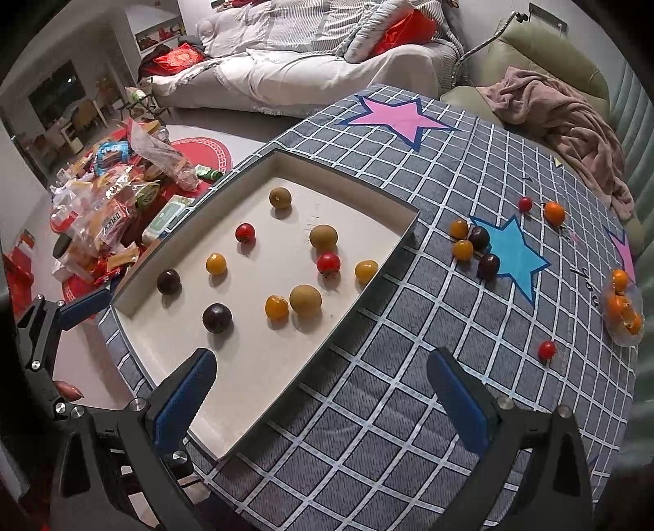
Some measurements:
1. Let me know whether the surface at column 136, row 238 is farther from the camera than 11 inches. True or false?
true
2. Measure the straight-line distance from the surface at column 301, row 169 to the surface at column 237, row 341. (in inches) Roughly is fine. Say it as you would aloud.
nine inches
3. Find which of the surface at column 236, row 388 and the surface at column 301, row 169 lies farther from the camera.
the surface at column 301, row 169
4. Of the surface at column 480, row 285 and the surface at column 282, row 157, which has the smaller depth?
the surface at column 480, row 285
5. Report the depth value at the surface at column 237, row 341. (in inches) Roughly is fine. Say it as you would aloud.
nine inches
6. Range to the surface at column 525, row 384? (in inches) Roughly is fine. Say it as you would aloud.
seven inches
